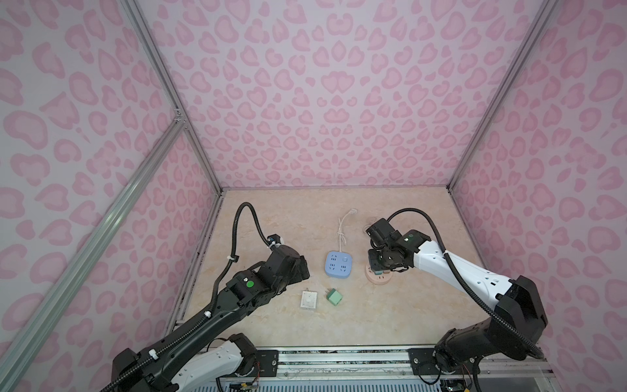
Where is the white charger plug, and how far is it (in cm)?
(308, 298), 85.3 cm
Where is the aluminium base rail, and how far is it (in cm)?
(355, 365), 75.9 cm
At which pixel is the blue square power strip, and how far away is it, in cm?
(339, 264), 93.5 cm
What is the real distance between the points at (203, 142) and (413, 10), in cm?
90.9
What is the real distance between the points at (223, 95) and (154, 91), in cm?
21.6
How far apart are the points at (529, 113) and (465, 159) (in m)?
0.32
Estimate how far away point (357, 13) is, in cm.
74.3
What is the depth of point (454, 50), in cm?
81.1
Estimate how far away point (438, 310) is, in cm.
84.8
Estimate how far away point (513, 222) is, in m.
0.89
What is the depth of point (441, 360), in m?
0.66
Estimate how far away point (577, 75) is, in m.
0.66
